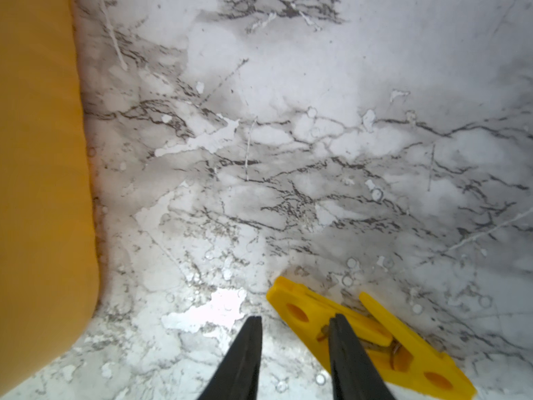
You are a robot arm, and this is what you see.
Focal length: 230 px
Question: Give the lateral move that would center the gripper on the box at column 28, row 178. Roughly is fine. Reply in plain English.
Answer: 11 centimeters to the left or so.

Question: From the tips of the fingers, how far forward along the approach axis is the box at column 28, row 178? Roughly is fine. Reply in plain English.
Answer: The box at column 28, row 178 is 2 centimeters ahead.

